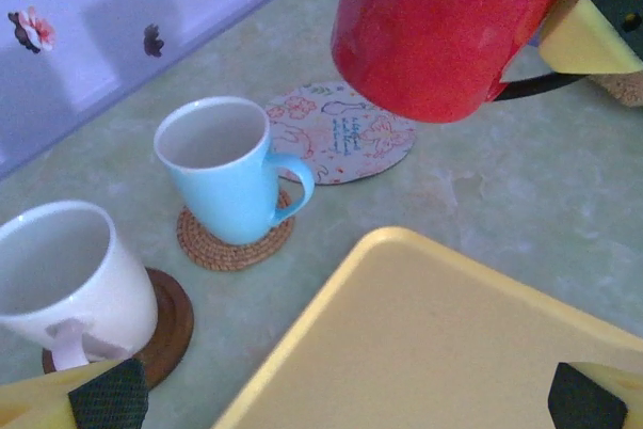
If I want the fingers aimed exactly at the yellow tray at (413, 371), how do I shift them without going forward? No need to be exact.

right by 2 in; down by 6 in

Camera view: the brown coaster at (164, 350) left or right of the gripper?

left

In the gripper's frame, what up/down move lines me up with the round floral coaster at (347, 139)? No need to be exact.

down by 3 in

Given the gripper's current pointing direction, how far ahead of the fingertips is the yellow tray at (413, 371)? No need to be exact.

~5 in

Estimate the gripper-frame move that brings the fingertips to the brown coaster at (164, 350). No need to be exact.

left by 5 in; down by 6 in; forward by 6 in

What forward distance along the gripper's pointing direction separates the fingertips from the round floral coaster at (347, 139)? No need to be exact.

~15 in

